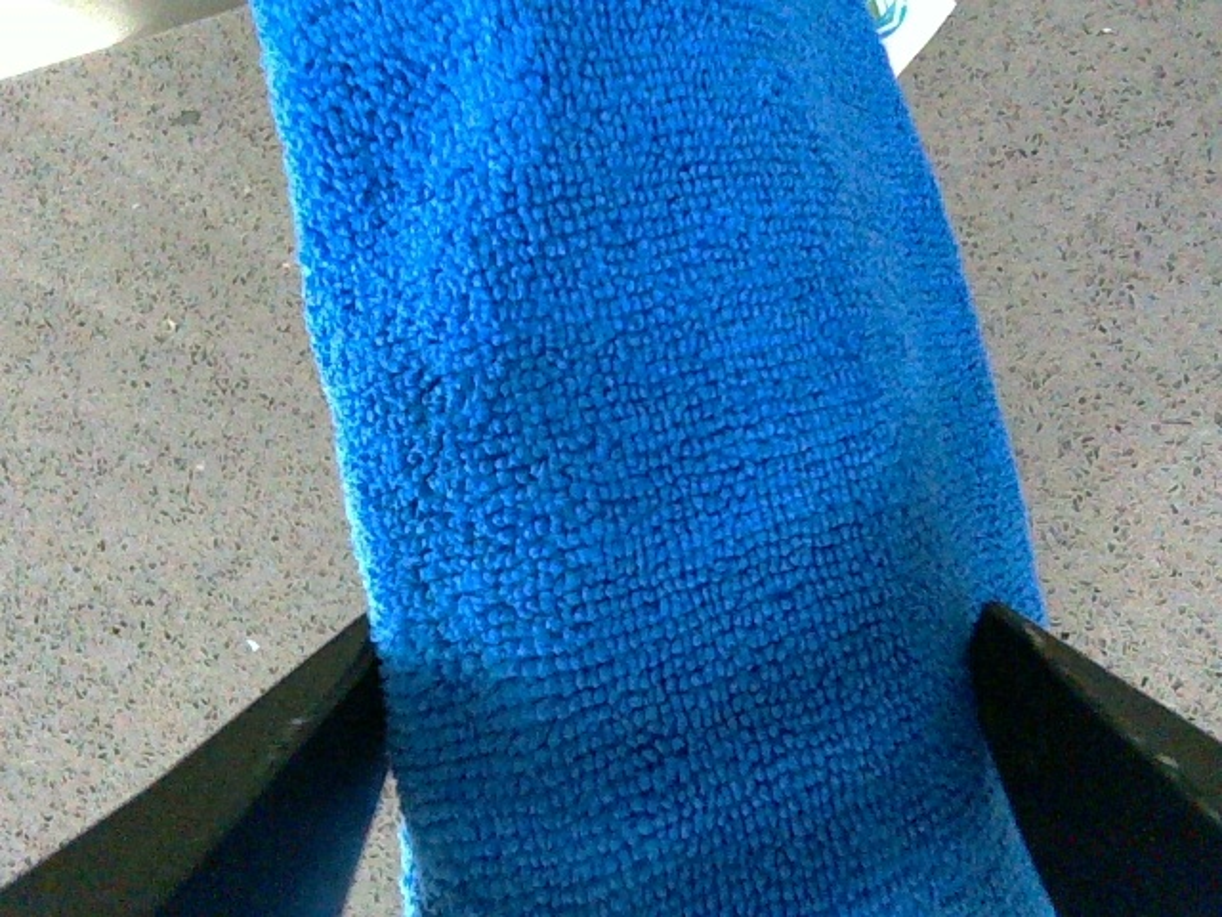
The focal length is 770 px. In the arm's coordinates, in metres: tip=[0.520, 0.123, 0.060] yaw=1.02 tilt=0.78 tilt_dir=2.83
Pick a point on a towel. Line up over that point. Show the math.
Towel: pixel (650, 423)
Spot straight below the gripper: (677, 630)
Offset right in the image ≈ 0.000 m
Offset up in the image ≈ 0.021 m
Image right, in the arm's axes = (cos(yaw), sin(yaw)) = (cos(1.02), sin(1.02)) = (0.523, 0.852)
Image up, in the arm's axes = (-sin(yaw), cos(yaw)) = (-0.852, 0.523)
Move = offset right × image right + offset up × image up = 0.000 × (0.523, 0.852) + 0.021 × (-0.852, 0.523) = (-0.018, 0.011) m
Target = tip + move = (0.520, 0.123) + (-0.018, 0.011) = (0.502, 0.134) m
Length of the move = √((-0.018)² + 0.011²) = 0.021 m
Already lined up (within 0.02 m)? 0.021 ≥ 0.02, so no
